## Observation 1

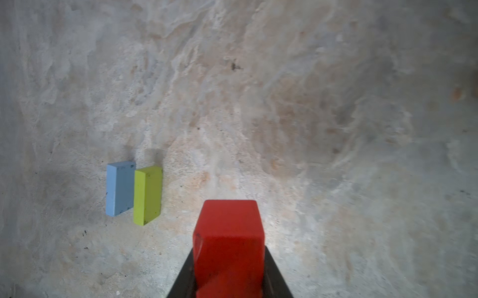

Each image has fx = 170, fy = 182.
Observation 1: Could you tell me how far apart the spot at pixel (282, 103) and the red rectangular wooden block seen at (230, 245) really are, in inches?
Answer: 5.3 inches
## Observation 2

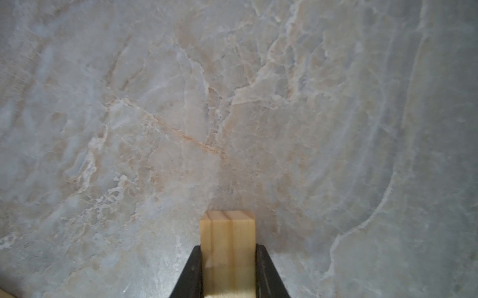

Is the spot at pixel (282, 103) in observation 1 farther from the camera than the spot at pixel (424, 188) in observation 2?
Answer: yes
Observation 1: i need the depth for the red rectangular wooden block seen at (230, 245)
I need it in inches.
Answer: 2.7 inches
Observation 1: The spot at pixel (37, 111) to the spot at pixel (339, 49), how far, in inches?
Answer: 16.4 inches
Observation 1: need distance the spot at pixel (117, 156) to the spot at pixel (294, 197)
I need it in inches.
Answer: 9.1 inches
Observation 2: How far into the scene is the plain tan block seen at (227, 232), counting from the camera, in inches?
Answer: 3.4 inches
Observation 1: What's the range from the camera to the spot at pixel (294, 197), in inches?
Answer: 6.6 inches
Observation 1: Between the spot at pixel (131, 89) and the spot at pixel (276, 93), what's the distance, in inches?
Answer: 6.9 inches
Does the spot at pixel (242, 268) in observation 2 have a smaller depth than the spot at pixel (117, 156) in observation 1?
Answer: yes
